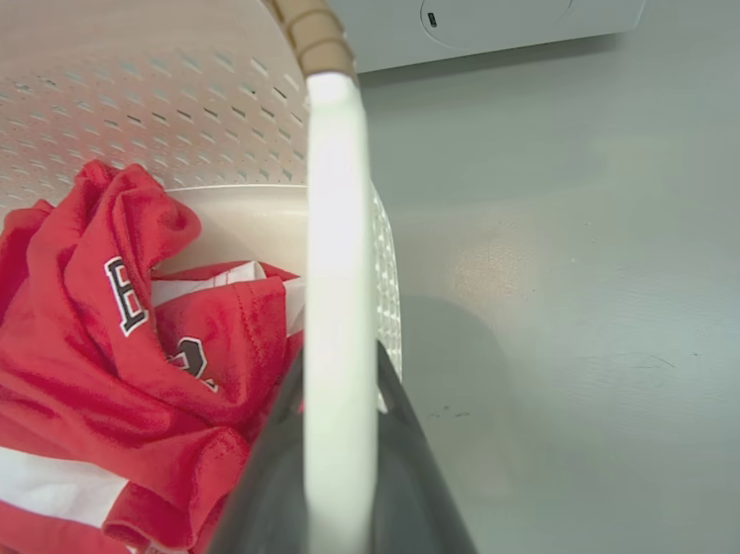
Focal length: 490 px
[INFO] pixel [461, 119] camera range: 283 mm
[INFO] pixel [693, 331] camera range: 232 mm
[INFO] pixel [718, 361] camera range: 226 mm
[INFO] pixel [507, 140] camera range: 272 mm
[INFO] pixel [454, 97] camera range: 286 mm
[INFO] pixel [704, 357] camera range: 228 mm
